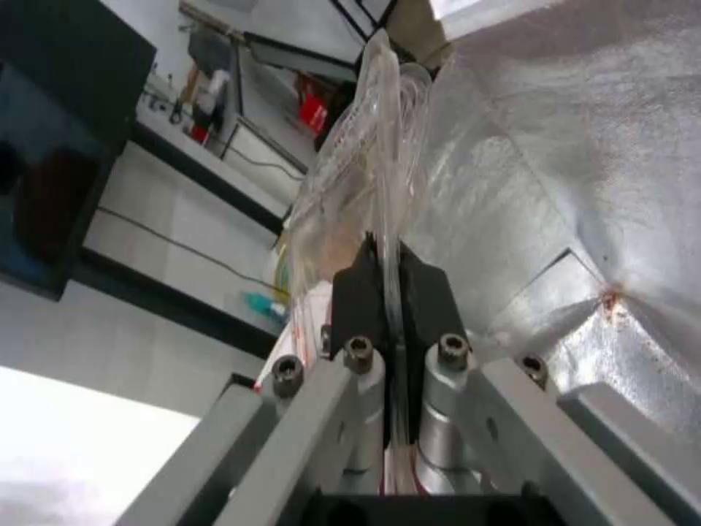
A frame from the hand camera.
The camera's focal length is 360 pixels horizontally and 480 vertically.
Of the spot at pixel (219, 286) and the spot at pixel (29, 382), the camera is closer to the spot at pixel (29, 382).
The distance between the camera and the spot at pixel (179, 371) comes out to 831 mm.
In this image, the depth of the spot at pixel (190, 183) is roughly 1291 mm.
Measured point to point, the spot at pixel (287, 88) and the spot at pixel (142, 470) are 2241 mm apart.
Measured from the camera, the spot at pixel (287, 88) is 2624 mm away.
